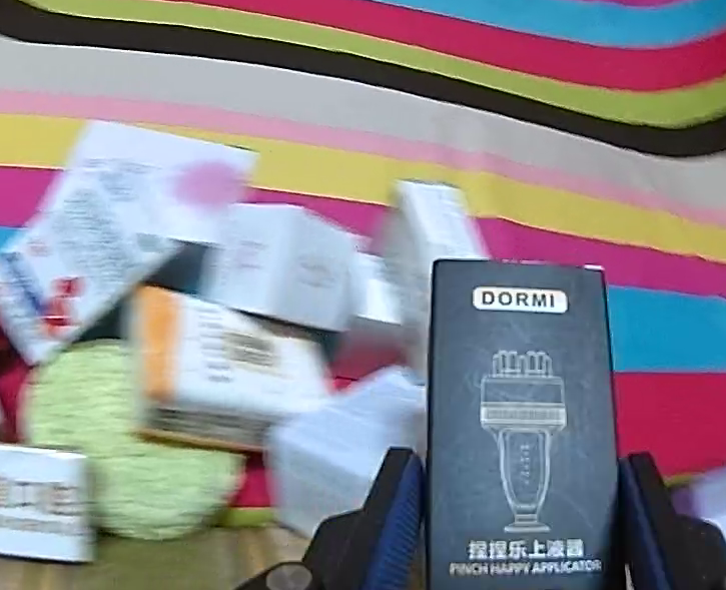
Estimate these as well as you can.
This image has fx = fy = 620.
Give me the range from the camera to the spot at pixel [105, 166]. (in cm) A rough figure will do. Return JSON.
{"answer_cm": 26}
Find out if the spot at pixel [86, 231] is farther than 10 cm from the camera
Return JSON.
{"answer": true}
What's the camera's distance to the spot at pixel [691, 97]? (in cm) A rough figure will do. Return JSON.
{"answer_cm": 52}
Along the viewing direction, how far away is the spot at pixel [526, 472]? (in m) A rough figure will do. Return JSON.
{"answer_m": 0.11}
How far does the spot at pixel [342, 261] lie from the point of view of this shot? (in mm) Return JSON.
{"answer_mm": 243}
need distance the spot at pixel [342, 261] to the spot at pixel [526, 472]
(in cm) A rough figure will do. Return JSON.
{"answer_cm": 15}
